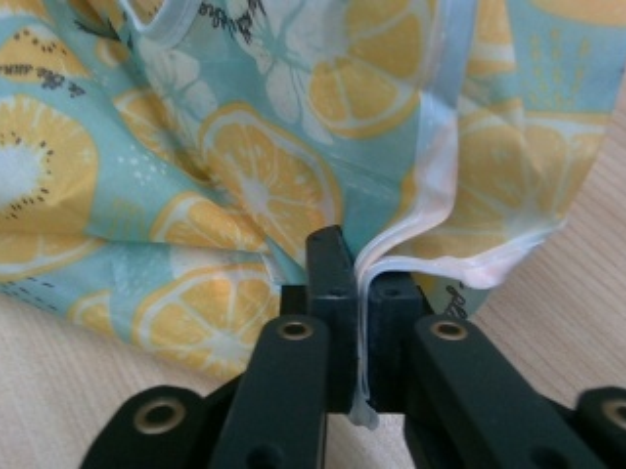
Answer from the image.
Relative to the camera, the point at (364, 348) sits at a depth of 8.3 centimeters.
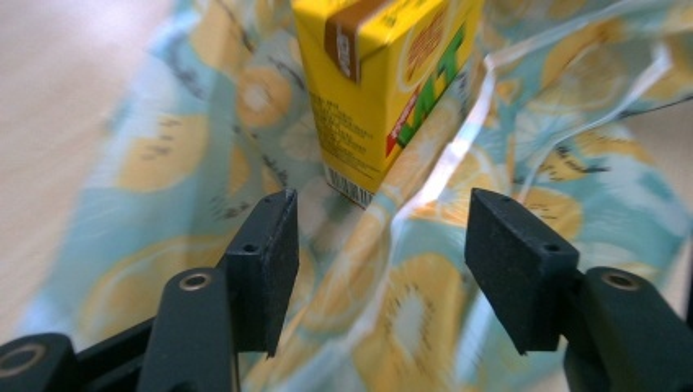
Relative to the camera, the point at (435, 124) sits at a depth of 16.0 centimeters.
